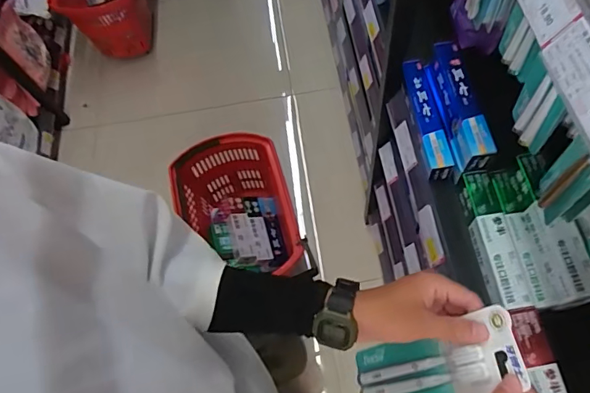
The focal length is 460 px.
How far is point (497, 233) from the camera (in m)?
0.716
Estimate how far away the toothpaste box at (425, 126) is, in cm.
83.6
